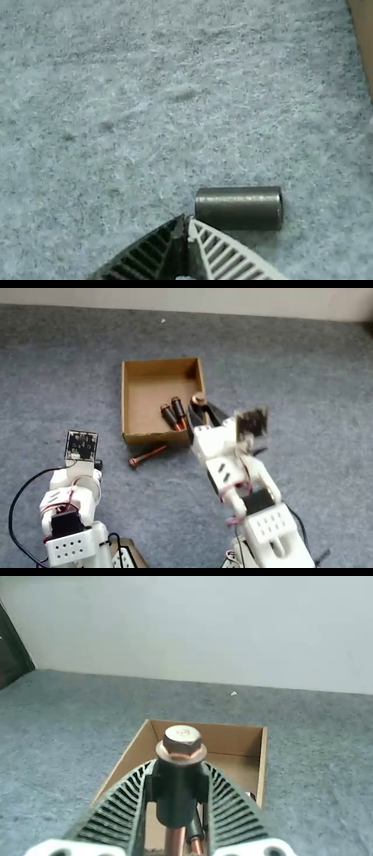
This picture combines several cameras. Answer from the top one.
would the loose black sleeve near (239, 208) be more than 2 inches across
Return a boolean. False
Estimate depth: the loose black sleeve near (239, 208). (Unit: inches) About 5.8 inches from the camera.
